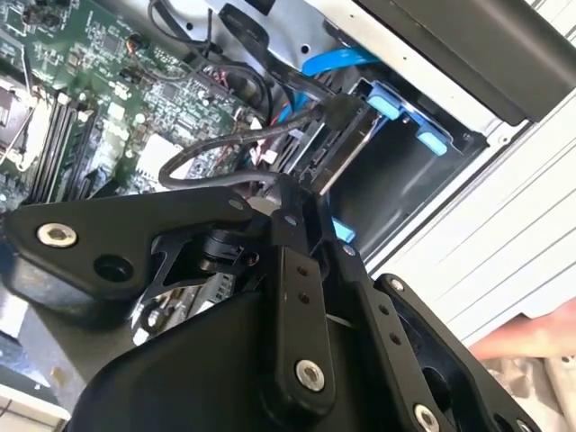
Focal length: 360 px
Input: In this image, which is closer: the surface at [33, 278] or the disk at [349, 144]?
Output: The surface at [33, 278].
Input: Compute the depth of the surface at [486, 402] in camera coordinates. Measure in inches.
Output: About 3.2 in.
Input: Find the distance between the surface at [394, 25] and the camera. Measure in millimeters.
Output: Depth: 143 mm.
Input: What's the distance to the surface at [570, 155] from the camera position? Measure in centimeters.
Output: I'd estimate 32.5 cm.
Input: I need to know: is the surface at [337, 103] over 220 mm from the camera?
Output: nope
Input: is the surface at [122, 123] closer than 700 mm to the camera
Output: yep
